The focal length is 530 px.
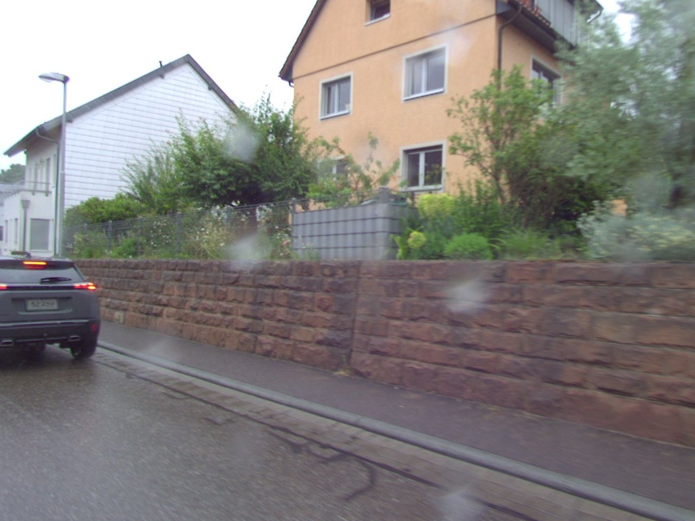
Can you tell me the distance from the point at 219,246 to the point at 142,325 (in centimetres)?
232

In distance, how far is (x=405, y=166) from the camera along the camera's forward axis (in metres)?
16.2

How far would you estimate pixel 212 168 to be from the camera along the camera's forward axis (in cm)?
1208

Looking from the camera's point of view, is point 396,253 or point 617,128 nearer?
point 617,128

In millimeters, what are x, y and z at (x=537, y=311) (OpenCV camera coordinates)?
(1855, 477, 5045)

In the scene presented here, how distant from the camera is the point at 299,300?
300 inches

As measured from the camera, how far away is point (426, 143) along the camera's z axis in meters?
15.5

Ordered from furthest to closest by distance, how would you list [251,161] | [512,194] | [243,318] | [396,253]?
[251,161] → [512,194] → [243,318] → [396,253]

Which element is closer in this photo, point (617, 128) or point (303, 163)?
point (617, 128)

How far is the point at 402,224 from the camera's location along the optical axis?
7.70 m

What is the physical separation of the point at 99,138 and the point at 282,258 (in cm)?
1942

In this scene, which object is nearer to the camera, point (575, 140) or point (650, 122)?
point (650, 122)

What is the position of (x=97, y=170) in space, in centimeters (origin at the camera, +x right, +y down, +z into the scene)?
(-1162, -408, 2499)

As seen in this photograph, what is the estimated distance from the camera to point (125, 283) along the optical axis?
12.1 m

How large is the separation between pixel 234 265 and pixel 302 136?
583 cm

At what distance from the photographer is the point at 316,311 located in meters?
7.36

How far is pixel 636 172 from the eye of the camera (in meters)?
5.85

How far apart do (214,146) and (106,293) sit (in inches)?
235

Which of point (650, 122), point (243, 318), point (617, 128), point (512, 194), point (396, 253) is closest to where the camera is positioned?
point (650, 122)

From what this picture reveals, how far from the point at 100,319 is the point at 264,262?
7.94ft

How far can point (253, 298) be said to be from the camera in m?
8.43

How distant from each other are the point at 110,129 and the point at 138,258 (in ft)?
49.5

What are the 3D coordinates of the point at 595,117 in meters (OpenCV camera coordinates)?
(3.11, -1.74, 6.39)
